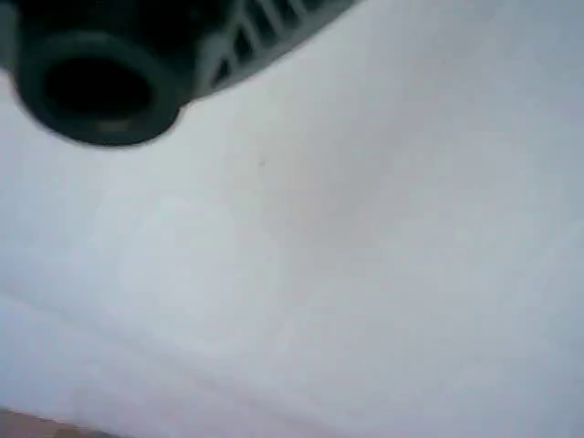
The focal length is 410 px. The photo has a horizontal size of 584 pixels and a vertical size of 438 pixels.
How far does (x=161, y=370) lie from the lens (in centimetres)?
27.1

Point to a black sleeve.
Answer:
(96, 87)

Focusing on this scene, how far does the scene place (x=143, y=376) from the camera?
26.9 cm
